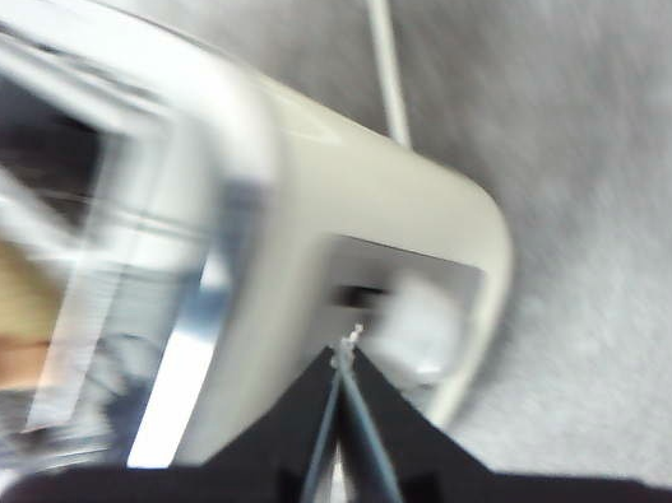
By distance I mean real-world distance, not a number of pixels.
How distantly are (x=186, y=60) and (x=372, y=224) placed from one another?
6.9 cm

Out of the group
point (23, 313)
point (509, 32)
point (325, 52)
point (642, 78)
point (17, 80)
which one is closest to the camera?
point (23, 313)

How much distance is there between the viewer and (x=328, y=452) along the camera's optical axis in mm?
102

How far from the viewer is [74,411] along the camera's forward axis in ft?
0.574

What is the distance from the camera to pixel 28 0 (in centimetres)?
21.1

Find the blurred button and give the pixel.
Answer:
(415, 317)

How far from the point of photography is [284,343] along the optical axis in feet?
0.524

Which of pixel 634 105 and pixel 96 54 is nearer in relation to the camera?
pixel 96 54

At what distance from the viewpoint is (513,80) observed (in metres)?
0.292

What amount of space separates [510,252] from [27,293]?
0.687 ft

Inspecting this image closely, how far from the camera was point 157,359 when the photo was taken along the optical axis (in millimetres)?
154

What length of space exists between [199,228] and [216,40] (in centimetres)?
33.9

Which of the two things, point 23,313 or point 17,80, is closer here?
point 23,313

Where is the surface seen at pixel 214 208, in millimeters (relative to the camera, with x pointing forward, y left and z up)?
(148, 31, 11)

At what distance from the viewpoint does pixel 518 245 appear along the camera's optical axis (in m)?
0.282

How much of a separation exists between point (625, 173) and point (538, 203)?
0.131ft

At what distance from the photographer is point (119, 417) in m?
0.161

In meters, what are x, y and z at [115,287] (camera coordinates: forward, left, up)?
(0.166, 0.063, -0.010)
